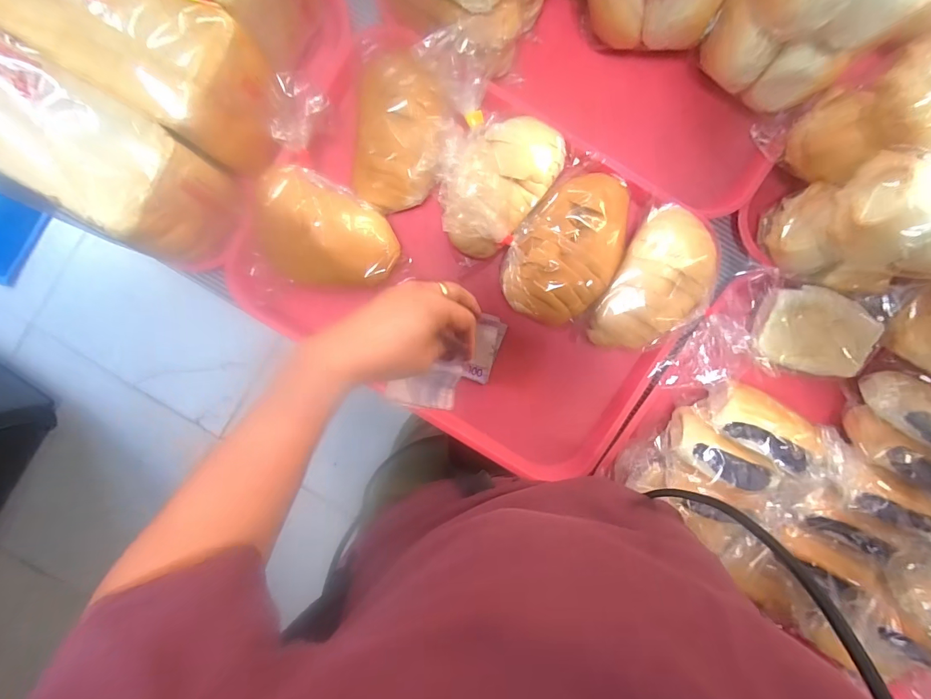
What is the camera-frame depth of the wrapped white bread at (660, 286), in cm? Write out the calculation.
Opposite edges: (683, 207), (606, 347)
Real size across the line of sight ≈ 14.3 cm
Size in pixels = √((683 - 606)² + (347 - 207)²) = 160 px
Focal length ≈ 420 px
Distance = focal length × real size / size in pixels = 420 × 14.3 / 160 = 37.5 cm
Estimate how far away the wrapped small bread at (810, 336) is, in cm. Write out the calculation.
Opposite edges: (755, 331), (883, 331)
Real size across the line of sight ≈ 11.9 cm
Size in pixels = 883 - 755 = 128 px
Distance = focal length × real size / size in pixels = 420 × 11.9 / 128 = 39.0 cm
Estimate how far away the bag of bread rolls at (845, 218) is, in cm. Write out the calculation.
Opposite edges: (760, 226), (930, 226)
Real size across the line of sight ≈ 14.2 cm
Size in pixels = 930 - 760 = 170 px
Distance = focal length × real size / size in pixels = 420 × 14.2 / 170 = 35.1 cm
